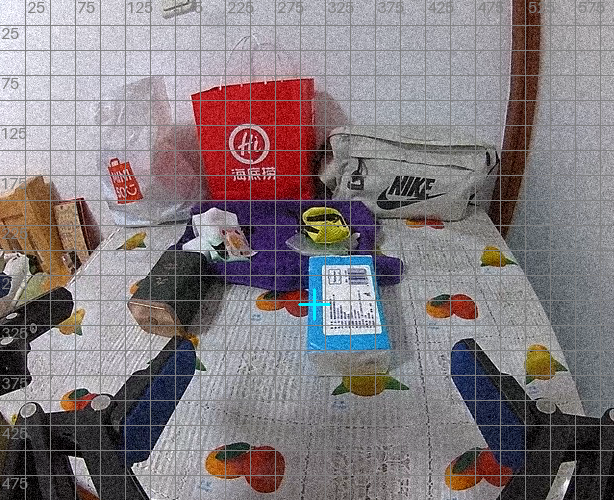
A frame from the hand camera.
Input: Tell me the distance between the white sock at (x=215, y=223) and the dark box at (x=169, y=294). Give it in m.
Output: 0.178
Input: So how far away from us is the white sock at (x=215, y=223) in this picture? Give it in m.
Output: 0.507
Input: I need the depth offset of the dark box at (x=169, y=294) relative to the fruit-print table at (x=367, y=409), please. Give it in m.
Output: 0.076
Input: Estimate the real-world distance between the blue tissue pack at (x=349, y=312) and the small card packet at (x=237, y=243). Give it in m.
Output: 0.253
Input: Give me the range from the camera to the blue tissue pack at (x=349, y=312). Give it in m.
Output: 0.334
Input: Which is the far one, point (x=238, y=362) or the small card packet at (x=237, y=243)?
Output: small card packet at (x=237, y=243)
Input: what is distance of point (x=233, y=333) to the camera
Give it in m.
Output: 0.391
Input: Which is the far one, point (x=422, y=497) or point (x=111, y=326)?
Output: point (x=111, y=326)
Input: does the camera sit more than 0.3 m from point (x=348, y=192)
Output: yes
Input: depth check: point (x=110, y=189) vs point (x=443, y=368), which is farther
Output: point (x=110, y=189)
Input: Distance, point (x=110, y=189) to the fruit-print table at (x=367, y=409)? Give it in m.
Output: 0.667
